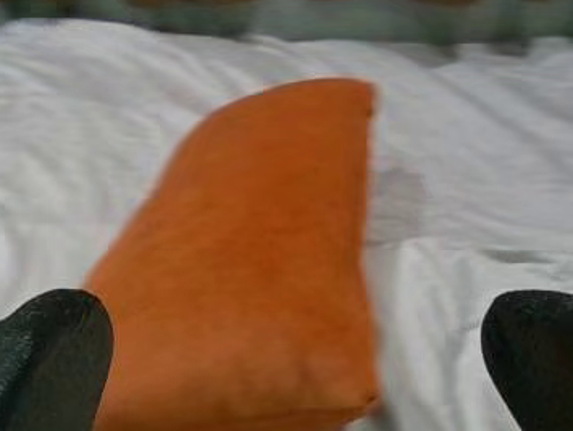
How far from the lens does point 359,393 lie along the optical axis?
328 millimetres

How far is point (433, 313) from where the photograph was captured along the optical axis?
47.0 centimetres

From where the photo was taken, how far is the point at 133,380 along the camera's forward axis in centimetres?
35.0

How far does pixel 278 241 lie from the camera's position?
0.414 metres

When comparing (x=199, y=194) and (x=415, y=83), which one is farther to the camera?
(x=415, y=83)

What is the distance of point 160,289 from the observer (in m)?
0.402

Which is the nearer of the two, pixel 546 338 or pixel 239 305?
pixel 546 338

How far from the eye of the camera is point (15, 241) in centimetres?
66.7

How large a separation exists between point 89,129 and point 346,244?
584mm

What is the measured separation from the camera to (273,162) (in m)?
0.517

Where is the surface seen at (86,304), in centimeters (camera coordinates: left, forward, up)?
(2.9, 9.3, -1.3)

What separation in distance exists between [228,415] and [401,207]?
44.1cm

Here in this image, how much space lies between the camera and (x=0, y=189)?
30.03 inches

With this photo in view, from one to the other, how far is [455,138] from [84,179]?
1.552 feet

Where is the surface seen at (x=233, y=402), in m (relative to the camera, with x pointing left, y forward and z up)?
(0.028, 0.335, -0.097)

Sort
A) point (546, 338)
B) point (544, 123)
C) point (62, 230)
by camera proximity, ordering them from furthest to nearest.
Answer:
point (544, 123) > point (62, 230) > point (546, 338)

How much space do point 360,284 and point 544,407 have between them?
319 mm

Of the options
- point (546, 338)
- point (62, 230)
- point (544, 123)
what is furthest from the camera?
point (544, 123)

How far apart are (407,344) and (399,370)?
0.024 meters

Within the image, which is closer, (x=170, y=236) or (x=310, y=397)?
(x=310, y=397)

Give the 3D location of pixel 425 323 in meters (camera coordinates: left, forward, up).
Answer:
(-0.096, 0.458, -0.076)

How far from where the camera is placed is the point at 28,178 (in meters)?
0.788

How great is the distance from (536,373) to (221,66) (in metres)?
1.075
